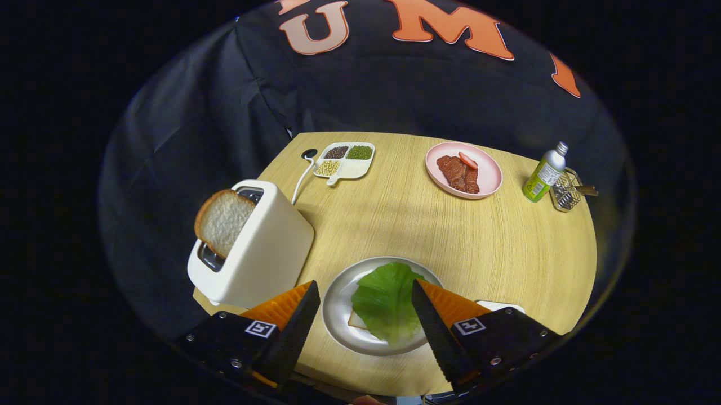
Could you estimate how far the round metal plate at (338,306) is from the camera, in inches? No need to be exact. 10 in
Which one is more in the foreground, the spot at (497,315) or the white toaster at (256,247)? the spot at (497,315)
Estimate the extra distance from the camera to the spot at (410,101) compared with the spot at (376,195). [inches] No need to be exact. 3 in
Does the gap between the lens and the spot at (483,143) exceed 35 in? (Y/N) N
